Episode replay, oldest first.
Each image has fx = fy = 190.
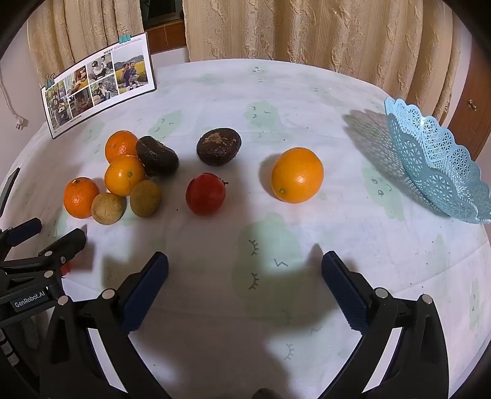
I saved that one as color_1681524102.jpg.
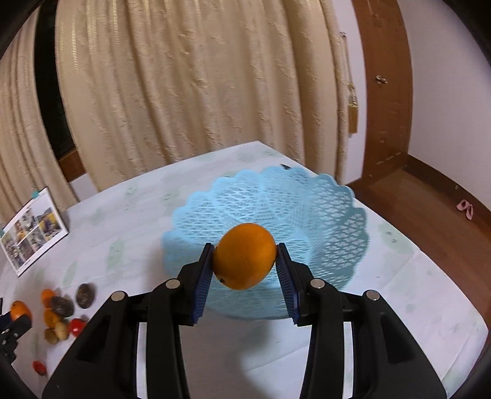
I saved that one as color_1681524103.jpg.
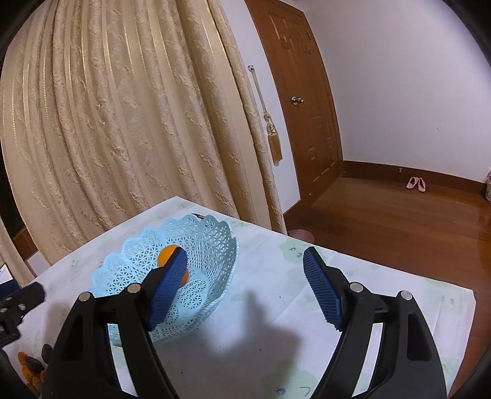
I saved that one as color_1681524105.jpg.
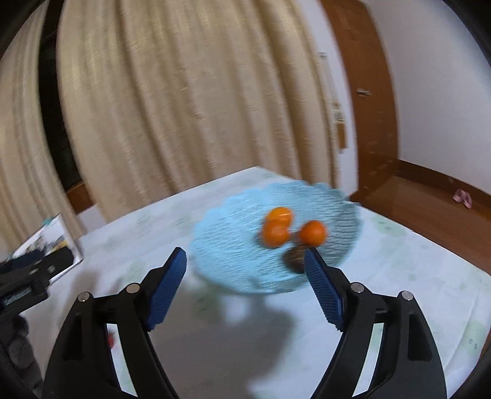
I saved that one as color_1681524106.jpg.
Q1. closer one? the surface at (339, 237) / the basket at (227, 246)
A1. The surface at (339, 237), by the look of it.

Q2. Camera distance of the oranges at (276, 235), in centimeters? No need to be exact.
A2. 24 cm from the camera.

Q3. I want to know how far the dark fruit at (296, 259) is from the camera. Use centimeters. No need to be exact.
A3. 20 cm from the camera.

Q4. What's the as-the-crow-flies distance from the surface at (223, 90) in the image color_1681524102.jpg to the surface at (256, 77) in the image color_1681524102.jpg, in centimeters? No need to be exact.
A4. The distance is about 10 cm.

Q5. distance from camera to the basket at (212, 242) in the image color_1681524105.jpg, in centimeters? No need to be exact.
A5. Roughly 25 cm from the viewpoint.

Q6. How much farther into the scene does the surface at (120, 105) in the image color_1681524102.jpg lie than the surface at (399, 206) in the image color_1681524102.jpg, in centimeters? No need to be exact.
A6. Close to 15 cm.

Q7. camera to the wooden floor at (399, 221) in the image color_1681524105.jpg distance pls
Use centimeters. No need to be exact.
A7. 113 cm, roughly.

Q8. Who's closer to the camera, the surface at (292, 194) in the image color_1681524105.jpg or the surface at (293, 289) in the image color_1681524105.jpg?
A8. The surface at (293, 289) in the image color_1681524105.jpg is closest.

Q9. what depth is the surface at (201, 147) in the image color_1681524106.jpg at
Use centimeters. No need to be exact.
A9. It's roughly 69 cm from the lens.

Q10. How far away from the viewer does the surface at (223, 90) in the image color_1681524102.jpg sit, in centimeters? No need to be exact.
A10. Estimated at 27 cm.

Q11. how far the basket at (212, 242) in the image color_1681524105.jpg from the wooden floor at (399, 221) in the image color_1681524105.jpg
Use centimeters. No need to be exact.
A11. It's about 158 cm.

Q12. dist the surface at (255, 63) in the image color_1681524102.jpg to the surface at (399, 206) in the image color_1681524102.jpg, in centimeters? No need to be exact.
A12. Around 41 cm.

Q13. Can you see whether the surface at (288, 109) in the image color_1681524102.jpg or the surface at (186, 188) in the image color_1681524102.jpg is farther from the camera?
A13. The surface at (288, 109) in the image color_1681524102.jpg is deeper.

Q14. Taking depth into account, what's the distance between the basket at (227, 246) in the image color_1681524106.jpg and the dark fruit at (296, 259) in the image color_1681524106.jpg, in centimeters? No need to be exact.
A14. About 11 cm, straight-line.

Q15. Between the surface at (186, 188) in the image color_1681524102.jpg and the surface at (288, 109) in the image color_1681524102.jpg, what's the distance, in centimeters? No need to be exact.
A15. I get 18 cm.

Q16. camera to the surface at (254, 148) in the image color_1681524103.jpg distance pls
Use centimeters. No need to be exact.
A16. Roughly 50 cm.

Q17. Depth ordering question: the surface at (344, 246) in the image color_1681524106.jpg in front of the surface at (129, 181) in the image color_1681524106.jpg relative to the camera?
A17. yes

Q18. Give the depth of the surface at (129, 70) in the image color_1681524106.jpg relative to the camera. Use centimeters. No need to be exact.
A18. Around 52 cm.

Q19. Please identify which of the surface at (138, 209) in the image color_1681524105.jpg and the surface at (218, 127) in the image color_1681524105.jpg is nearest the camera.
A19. It looks like the surface at (138, 209) in the image color_1681524105.jpg is nearer.

